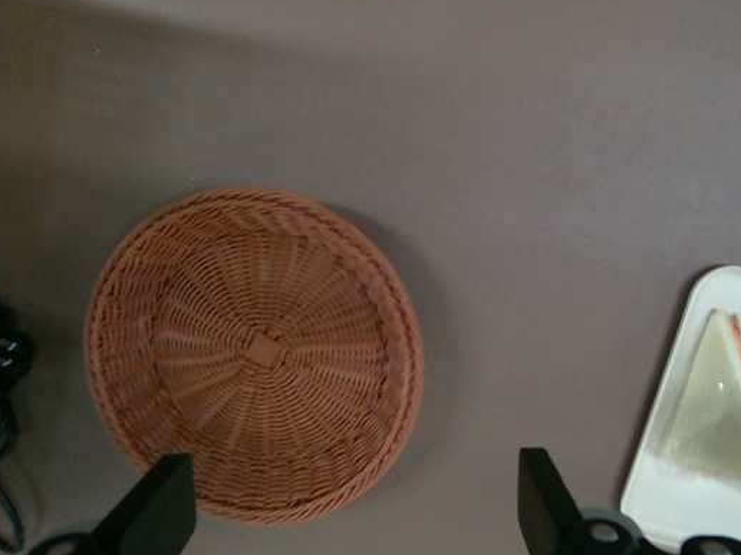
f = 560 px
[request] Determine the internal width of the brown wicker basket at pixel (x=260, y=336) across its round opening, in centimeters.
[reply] 27.2
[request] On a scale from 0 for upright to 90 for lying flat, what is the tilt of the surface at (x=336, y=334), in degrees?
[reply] 88
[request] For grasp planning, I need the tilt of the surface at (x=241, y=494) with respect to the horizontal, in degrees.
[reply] 58
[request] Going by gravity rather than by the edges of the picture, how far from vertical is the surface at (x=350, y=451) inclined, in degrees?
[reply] 32
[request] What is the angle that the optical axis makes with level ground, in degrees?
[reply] 77
